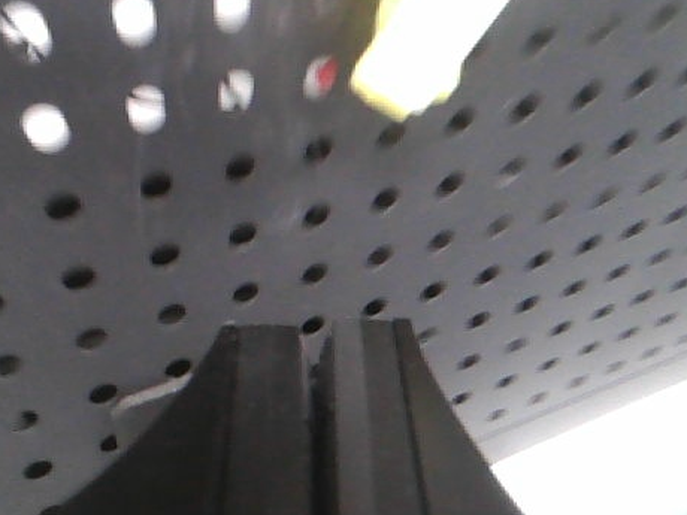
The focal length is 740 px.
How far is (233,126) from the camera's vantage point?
0.136 meters

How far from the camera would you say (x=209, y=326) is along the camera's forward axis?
0.165 meters

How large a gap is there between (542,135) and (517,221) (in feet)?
0.083

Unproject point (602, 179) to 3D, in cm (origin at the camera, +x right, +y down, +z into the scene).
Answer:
(6.8, -2.1, 19.5)

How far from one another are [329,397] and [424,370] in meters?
0.016

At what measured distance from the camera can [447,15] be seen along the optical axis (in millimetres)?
125

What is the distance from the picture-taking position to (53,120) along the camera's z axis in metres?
0.120

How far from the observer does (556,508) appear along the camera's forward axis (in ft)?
0.875

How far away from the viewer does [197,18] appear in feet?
0.395

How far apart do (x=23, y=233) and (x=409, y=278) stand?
92 mm

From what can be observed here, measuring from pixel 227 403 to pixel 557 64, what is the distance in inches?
4.51

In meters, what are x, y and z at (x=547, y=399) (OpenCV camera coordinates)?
(0.067, 0.047, 0.254)

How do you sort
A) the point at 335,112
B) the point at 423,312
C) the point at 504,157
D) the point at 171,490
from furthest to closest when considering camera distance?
1. the point at 423,312
2. the point at 504,157
3. the point at 335,112
4. the point at 171,490

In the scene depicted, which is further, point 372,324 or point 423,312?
point 423,312

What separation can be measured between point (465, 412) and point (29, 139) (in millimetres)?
160

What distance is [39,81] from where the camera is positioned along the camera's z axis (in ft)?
0.378

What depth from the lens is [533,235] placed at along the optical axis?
0.196 metres

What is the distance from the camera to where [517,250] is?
0.197 metres

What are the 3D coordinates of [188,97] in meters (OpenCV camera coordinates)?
(-0.028, -0.029, 0.129)

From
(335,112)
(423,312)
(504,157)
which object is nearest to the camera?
(335,112)

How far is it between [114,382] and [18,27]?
8.2 cm

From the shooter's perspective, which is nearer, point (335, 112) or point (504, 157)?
point (335, 112)
